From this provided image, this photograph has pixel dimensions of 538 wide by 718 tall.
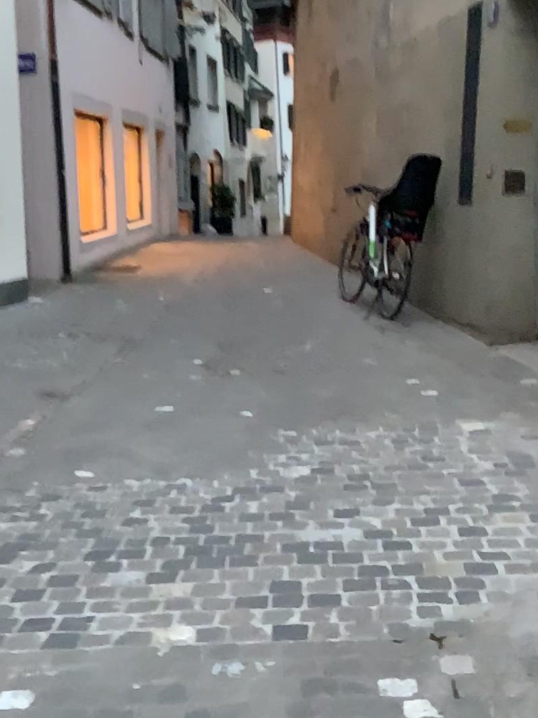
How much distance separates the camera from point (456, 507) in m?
4.03

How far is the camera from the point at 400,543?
146 inches

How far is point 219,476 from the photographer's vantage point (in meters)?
4.50

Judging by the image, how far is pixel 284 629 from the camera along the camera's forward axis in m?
3.06

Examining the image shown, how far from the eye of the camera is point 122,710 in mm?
2657

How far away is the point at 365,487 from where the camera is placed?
430 centimetres

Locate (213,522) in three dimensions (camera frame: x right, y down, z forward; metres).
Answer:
(-0.20, 0.61, 3.98)

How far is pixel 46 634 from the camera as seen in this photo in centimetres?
310

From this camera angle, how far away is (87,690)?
2.76 meters

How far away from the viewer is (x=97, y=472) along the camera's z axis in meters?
4.60
